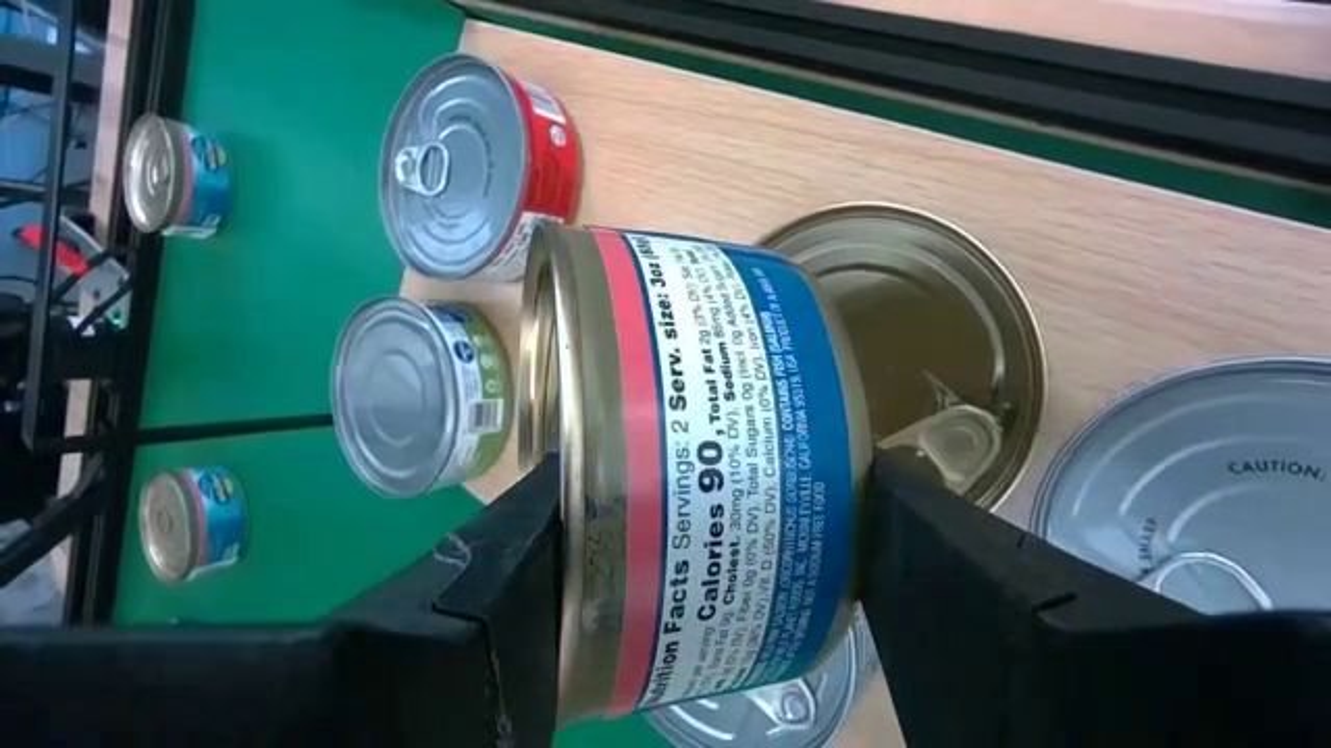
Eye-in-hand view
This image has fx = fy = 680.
Query: After mirroring the image left-to-right, is the lid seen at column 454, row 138 on the left or right side?
Result: right
Query: If each half of the frame held a separate inventory, which half's inventory, right or left, would be missing the lid?
Result: right
Query: After turning this image 90 degrees to the right, is the bluish-sided tin seen at column 177, row 158 in the bottom or top half?
Result: top
Query: If the camera swivels sideways, in which direction, right or left, is the bluish-sided tin seen at column 177, row 158 lost before it is ever centred?
Result: right
